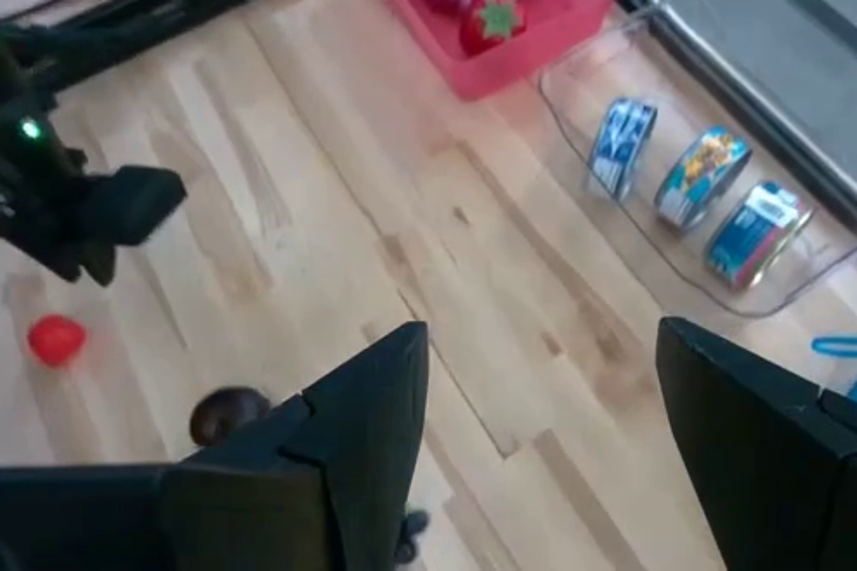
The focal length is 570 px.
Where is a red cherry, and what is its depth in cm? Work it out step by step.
Pixel: (56, 335)
Opposite edges: (38, 321), (74, 356)
Size in the image = √((74 − 38)² + (356 − 321)²) = 50 px
Physical size ≈ 3.9 cm
Distance from the camera = focal length × physical size ÷ size in the image = 570 × 3.9 ÷ 50 = 44.5 cm
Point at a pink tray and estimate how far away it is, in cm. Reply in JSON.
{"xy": [472, 77], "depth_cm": 53.2}
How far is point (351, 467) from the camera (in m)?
0.065
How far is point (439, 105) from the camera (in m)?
0.569
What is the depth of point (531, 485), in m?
0.426
